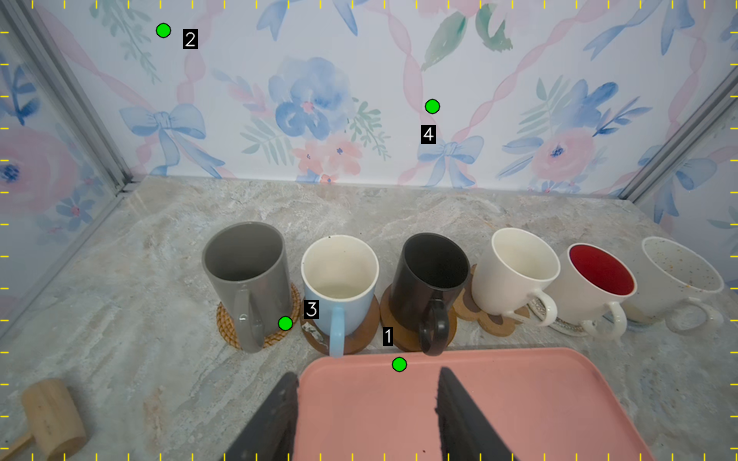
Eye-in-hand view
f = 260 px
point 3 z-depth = 338 mm
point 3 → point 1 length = 154 mm
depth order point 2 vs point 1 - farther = Point 2
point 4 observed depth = 503 mm
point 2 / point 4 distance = 460 mm
